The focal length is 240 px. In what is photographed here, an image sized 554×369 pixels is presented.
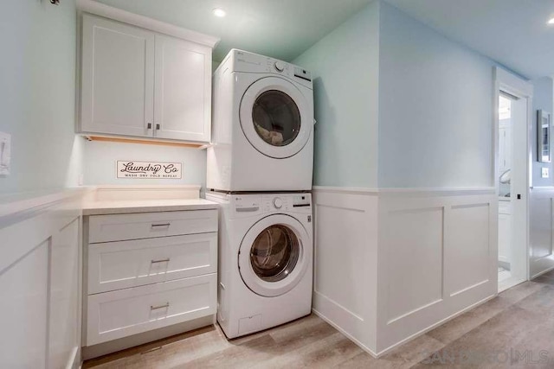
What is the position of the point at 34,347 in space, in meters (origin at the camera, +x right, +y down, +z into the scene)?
(-0.68, 0.46, 0.68)

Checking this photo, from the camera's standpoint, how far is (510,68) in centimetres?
251

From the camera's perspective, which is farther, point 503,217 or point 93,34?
point 503,217

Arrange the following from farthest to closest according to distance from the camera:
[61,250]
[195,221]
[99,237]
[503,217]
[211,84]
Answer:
[503,217]
[211,84]
[195,221]
[99,237]
[61,250]

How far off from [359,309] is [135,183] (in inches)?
81.0

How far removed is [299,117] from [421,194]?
1.06 meters

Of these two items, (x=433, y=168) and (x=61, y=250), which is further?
(x=433, y=168)

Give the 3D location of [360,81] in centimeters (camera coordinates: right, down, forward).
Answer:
(58, -71, 168)

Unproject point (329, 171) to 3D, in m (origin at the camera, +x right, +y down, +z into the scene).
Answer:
(0.42, -0.10, 1.95)

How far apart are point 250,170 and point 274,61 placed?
838mm

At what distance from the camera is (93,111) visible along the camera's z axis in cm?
167

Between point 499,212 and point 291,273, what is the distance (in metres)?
2.93

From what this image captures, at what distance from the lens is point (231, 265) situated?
166 centimetres

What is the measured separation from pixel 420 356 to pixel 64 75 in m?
2.65

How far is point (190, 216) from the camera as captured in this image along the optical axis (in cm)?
171

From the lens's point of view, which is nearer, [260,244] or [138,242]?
[138,242]

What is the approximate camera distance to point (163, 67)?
1.88 metres

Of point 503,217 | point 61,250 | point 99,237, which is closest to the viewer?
point 61,250

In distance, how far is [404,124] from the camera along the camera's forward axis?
5.53 feet

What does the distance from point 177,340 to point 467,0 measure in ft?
9.66

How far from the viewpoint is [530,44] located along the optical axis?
6.81ft

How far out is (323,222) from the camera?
6.59ft

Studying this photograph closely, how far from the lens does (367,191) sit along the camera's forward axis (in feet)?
5.21
